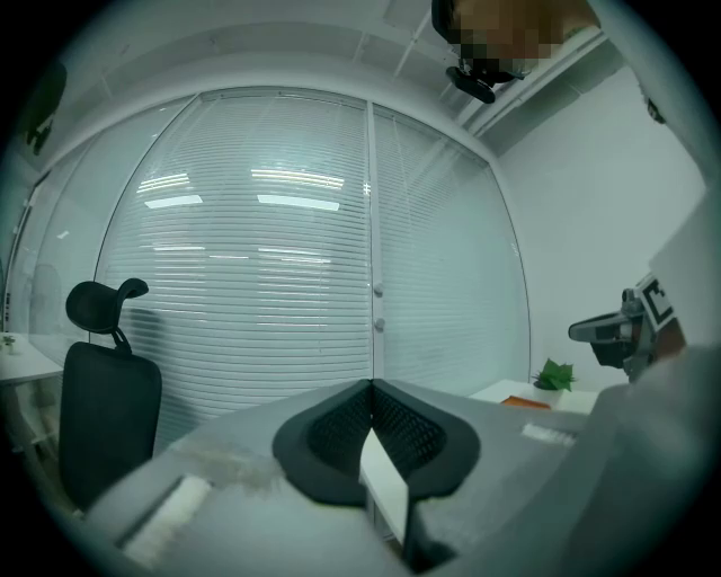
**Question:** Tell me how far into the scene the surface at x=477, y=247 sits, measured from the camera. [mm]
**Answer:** 728 millimetres.

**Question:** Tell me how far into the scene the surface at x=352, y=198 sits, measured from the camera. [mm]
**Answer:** 547 millimetres.

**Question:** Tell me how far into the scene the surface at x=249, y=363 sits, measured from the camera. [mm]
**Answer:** 389 millimetres.

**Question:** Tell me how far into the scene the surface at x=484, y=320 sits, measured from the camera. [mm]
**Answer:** 676 millimetres.

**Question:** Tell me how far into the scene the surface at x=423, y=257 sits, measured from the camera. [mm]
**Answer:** 606 millimetres.

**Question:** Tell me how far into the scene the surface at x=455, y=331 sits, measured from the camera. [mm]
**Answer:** 609 millimetres.

